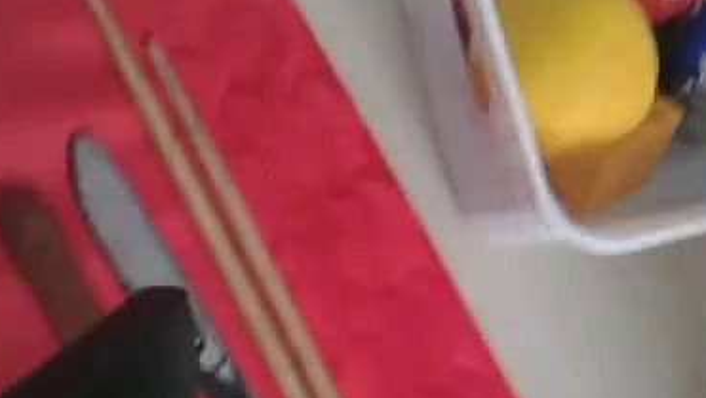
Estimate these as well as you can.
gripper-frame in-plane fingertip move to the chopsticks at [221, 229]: left by 7.1cm, then down by 6.5cm
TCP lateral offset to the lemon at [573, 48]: right by 3.3cm
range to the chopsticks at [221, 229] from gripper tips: 18.2cm
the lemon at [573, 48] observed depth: 25.8cm
